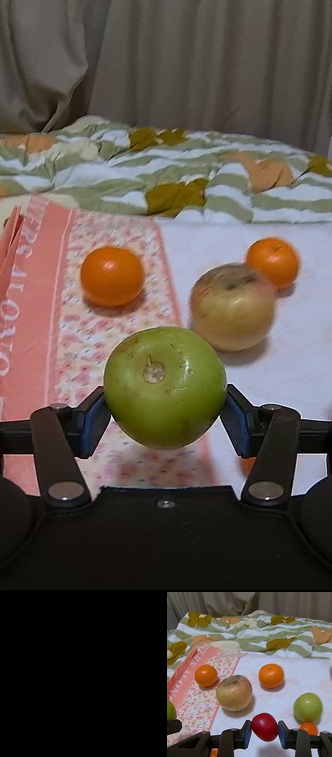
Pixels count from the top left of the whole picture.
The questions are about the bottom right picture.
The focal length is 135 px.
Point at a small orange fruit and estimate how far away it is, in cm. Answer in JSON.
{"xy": [309, 727], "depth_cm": 20.6}
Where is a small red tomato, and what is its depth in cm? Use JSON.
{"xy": [264, 727], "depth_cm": 13.1}
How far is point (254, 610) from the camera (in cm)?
124.5
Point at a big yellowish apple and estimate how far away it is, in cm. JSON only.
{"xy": [234, 693], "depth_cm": 23.2}
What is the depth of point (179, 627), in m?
0.892
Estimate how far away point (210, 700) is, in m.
0.293
